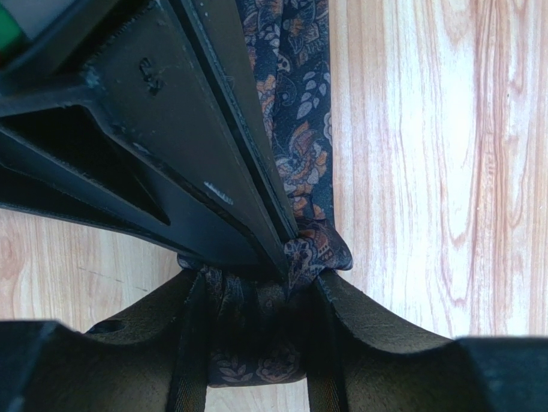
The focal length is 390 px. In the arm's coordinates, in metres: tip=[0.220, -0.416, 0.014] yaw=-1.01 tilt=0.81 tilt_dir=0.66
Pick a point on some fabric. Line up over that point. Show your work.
Fabric: at (258, 311)
Going straight down, the gripper lands at: (262, 251)
Offset right in the image ≈ 0.003 m
Offset up in the image ≈ -0.012 m
Image right, in the arm's axes = (cos(yaw), sin(yaw)) = (cos(-1.01), sin(-1.01)) = (0.532, -0.847)
Image up, in the arm's axes = (-sin(yaw), cos(yaw)) = (0.847, 0.532)
Move = offset right × image right + offset up × image up = 0.003 × (0.532, -0.847) + (-0.012) × (0.847, 0.532) = (-0.009, -0.009) m
Goal = tip + move = (0.220, -0.416) + (-0.009, -0.009) = (0.211, -0.425) m
Length of the move = √((-0.009)² + (-0.009)²) = 0.013 m
Already lined up (within 0.02 m)? 0.013 < 0.02, so yes
